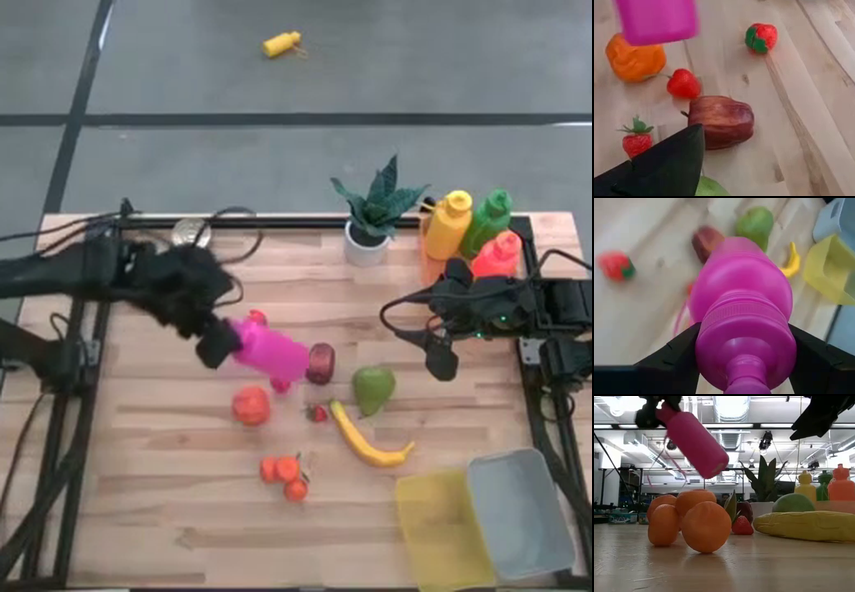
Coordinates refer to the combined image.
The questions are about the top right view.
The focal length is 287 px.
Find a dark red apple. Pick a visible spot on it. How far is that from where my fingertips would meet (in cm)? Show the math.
Where the fingertips would meet: pixel (791, 138), depth: about 10.9 cm
Dark red apple: pixel (722, 120), depth: about 30.6 cm
Ahead = object depth - fingertip depth = 30.6 - 10.9 = 19.7 cm
Right of the fingertips: about -5.5 cm
Down from the fingertips: about 1.4 cm
Straight-line distance = sqrt(ahead^2 + right^2 + down^2) = sqrt(19.7^2 + (-5.5)^2 + 1.4^2) = 20.5 cm
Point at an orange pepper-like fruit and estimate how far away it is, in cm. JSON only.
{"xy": [634, 58], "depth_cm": 35.9}
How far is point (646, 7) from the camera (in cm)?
23.4
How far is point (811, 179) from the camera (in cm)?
32.7
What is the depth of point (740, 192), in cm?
31.5
